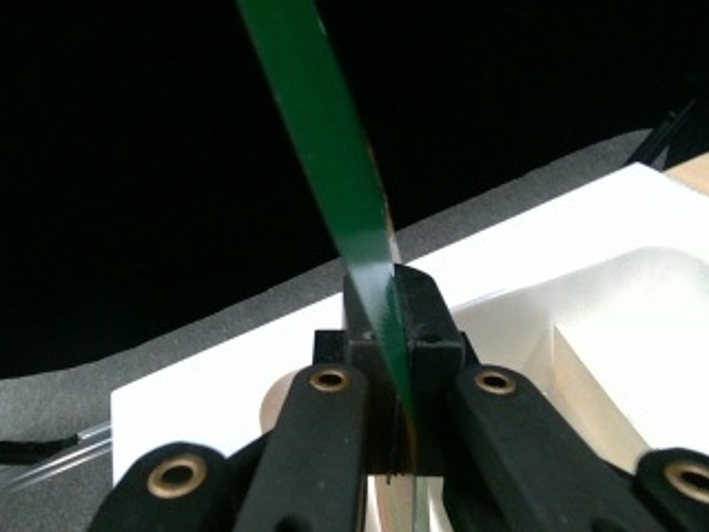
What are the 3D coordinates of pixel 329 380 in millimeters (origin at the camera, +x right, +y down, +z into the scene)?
(-4, 18, 74)

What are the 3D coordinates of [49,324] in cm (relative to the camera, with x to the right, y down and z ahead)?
(-65.9, 12.7, 101.1)

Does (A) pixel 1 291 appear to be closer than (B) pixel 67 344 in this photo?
Yes

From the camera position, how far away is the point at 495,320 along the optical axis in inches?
10.23

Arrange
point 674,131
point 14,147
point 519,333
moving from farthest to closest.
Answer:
point 674,131 → point 14,147 → point 519,333

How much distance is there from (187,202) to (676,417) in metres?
0.824

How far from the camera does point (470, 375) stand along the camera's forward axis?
74 millimetres

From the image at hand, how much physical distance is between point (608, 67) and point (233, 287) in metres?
0.961

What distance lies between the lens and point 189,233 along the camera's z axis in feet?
3.103

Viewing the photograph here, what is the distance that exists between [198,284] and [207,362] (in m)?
0.697

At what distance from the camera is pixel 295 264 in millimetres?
1065

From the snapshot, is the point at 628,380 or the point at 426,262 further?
the point at 426,262

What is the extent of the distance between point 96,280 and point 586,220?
91.0 centimetres

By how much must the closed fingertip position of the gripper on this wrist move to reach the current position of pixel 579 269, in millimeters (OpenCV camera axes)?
(113, -5, 143)

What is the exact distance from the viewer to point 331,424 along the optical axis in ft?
0.204

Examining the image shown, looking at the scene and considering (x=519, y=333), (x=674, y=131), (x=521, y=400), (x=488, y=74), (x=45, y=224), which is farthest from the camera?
(x=674, y=131)

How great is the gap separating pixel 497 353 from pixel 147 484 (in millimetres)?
247

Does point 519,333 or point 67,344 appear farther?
point 67,344

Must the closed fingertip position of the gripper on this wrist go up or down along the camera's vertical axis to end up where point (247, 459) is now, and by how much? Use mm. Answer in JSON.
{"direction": "down", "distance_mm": 20}

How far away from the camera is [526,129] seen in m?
1.127

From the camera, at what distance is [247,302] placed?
120.1 cm

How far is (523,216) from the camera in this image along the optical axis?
1.412 feet

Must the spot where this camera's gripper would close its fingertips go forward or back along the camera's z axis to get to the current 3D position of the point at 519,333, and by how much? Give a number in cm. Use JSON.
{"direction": "forward", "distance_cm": 15.9}

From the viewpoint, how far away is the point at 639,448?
0.225m

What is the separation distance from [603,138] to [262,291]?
3.004 ft

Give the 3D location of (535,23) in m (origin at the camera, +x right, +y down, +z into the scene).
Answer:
(0.358, -0.482, 0.966)

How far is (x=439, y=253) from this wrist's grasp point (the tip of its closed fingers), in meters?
0.314
